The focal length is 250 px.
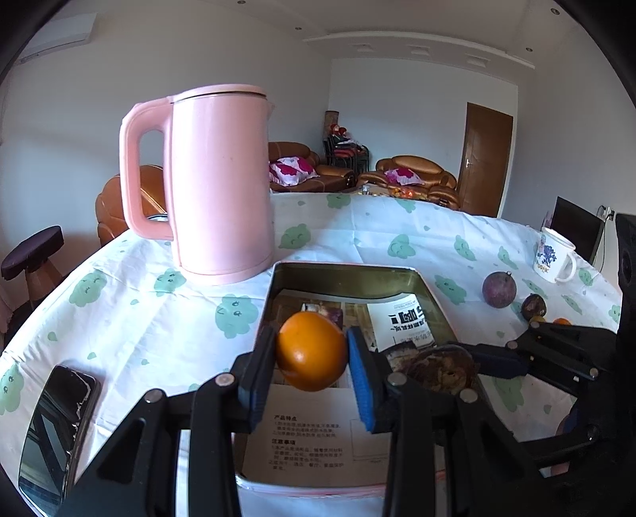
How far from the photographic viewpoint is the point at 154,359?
173 mm

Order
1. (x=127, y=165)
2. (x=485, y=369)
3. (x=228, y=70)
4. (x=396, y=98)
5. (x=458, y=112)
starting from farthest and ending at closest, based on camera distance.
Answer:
(x=396, y=98) > (x=458, y=112) > (x=228, y=70) > (x=127, y=165) > (x=485, y=369)

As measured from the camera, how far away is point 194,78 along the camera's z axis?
5.650 ft

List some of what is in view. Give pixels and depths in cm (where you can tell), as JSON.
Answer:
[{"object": "tall pink kettle", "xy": [218, 183], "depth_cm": 23.2}, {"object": "white cloth", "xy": [131, 318], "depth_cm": 21.0}, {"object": "phone", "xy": [55, 433]}, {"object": "mug", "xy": [554, 256]}]

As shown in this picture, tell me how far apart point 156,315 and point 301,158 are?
3.279 metres

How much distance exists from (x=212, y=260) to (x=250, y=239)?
5.2 cm

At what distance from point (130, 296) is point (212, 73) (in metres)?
2.915

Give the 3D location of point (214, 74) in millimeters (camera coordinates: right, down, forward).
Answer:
(-1093, -2227, 1889)

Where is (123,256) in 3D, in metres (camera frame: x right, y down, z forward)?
(-0.272, -0.022, 0.276)

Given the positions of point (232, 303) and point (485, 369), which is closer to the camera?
point (485, 369)

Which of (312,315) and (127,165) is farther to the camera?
(127,165)

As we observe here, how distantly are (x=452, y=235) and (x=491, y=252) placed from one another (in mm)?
107

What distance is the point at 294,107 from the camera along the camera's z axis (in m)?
3.210

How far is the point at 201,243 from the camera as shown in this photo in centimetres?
25.9

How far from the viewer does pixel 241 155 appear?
0.230 metres

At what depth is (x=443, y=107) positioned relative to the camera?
2.982 m

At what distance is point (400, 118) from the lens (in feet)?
11.296

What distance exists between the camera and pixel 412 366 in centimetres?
12.0
